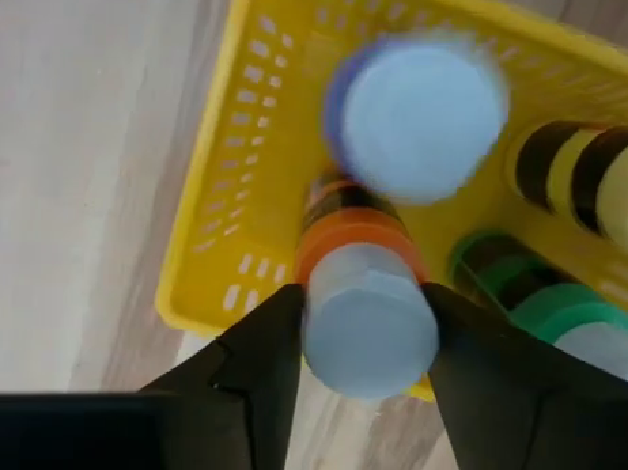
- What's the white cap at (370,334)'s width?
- Around 2.5 cm across.
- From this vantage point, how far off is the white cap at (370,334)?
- Looks like 8.5 cm.
